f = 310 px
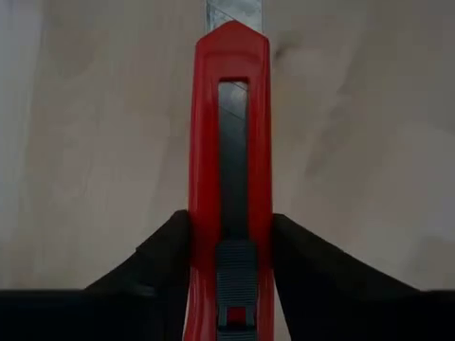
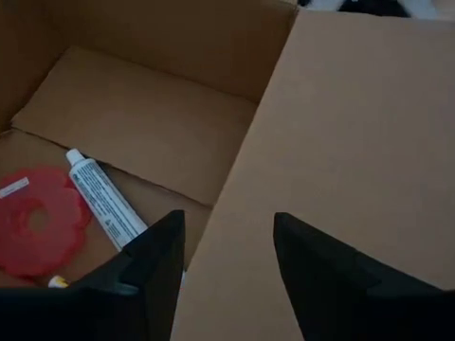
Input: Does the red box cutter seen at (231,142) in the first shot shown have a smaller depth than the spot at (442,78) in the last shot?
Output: Yes
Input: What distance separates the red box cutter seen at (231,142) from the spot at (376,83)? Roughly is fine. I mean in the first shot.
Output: 12 cm
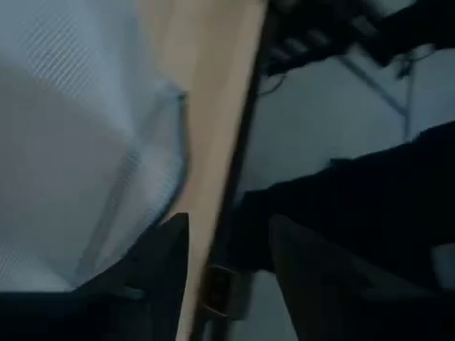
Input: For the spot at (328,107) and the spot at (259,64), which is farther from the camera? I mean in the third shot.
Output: The spot at (328,107)
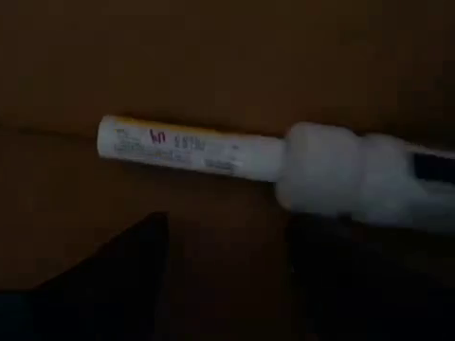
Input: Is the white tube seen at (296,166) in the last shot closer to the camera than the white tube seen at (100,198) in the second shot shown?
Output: Yes
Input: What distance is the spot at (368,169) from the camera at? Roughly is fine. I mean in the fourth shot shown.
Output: 10 cm
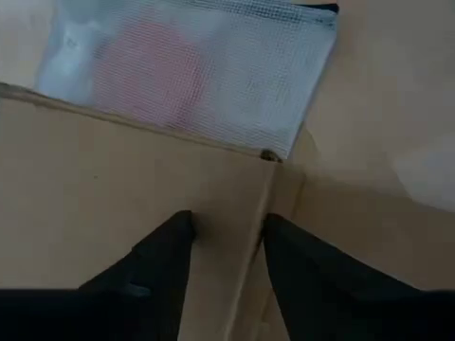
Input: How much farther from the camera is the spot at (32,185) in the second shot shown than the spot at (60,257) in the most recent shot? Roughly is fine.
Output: 22 cm
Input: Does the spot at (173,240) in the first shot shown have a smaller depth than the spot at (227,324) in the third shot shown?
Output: Yes
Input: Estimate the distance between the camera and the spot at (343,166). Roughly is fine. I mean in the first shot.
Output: 19 cm
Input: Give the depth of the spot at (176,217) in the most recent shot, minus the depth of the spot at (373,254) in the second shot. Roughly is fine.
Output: -8 cm
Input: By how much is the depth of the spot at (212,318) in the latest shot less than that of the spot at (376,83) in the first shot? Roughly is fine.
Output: 8 cm
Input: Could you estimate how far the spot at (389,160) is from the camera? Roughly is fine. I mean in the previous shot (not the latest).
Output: 10 cm
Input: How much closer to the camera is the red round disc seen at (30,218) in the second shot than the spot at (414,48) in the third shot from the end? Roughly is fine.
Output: 20 cm
